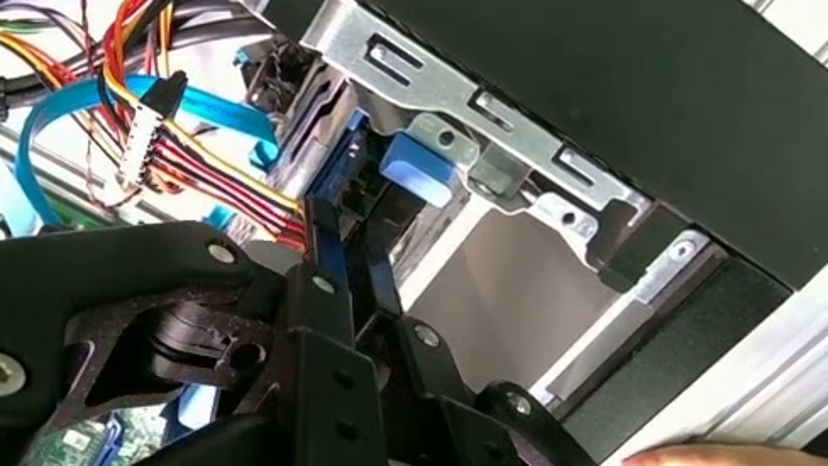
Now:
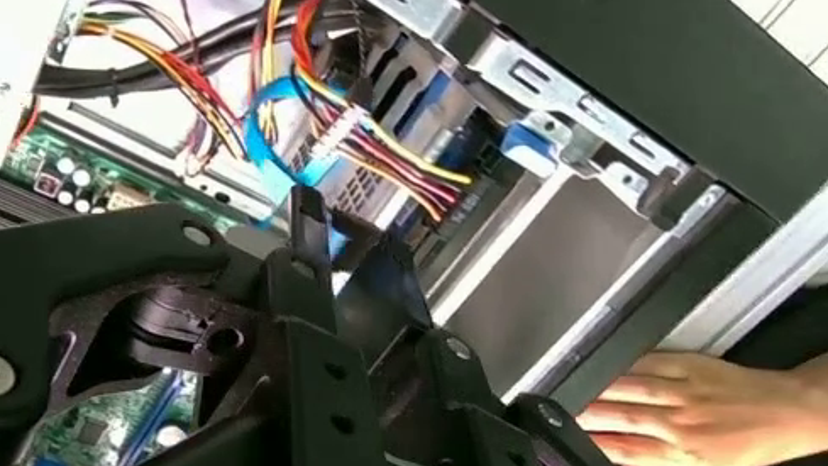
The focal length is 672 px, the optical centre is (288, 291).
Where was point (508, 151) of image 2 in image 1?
[386, 169]
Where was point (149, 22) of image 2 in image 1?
[58, 32]
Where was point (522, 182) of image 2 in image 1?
[423, 216]
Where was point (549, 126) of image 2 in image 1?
[446, 137]
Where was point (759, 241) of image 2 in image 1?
[761, 314]
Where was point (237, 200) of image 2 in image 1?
hidden
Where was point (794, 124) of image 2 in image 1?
[802, 143]
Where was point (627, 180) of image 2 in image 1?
[568, 219]
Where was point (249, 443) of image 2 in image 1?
on the gripper
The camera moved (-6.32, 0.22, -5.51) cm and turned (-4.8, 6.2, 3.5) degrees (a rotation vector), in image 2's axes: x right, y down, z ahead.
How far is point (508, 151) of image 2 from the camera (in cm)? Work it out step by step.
Same point in image 1: (386, 169)
Lens distortion: small
Corrected for the turn = (386, 169) rotated by (4.8, -6.2, -3.5) degrees = (304, 108)
Disparity in x = 304 - 508 = -204 px
Pixels from centre = 304 - 288 = 16 px
Depth = (focal length × move right - pixels from centre × move ahead) / disparity = (672 × (-6.32) - 16 × (-5.51)) / (-204) = (-4247.04 - (-88.16)) / (-204) = -4158.88 / (-204) = 20.4 cm
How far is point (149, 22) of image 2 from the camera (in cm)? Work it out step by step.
Same point in image 1: (58, 32)
Lens distortion: small
Corrected for the turn = (58, 32) rotated by (4.8, -6.2, -3.5) degrees = (-56, -31)
Disparity in x = -56 - 149 = -205 px
Pixels from centre = -56 - 288 = -344 px
Depth = (focal length × move right - pixels from centre × move ahead) / disparity = (672 × (-6.32) - (-344) × (-5.51)) / (-205) = (-4247.04 - 1895.44) / (-205) = -6142.48 / (-205) = 30.0 cm
